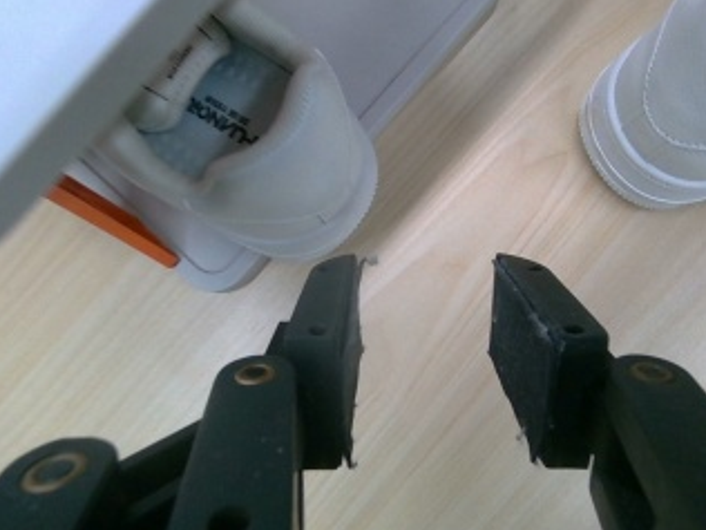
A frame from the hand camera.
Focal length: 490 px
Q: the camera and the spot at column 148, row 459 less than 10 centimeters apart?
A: Yep
